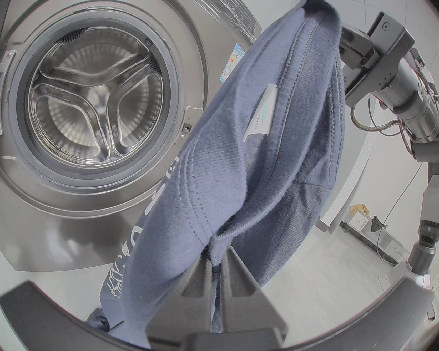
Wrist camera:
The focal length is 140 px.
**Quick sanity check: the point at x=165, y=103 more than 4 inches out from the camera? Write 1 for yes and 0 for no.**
1

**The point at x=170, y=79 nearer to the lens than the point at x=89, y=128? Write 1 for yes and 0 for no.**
1

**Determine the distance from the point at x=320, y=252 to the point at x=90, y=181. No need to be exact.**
57 inches.

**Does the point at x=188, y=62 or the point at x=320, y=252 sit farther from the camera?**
The point at x=320, y=252.

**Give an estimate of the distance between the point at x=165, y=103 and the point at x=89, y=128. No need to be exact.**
14 inches.

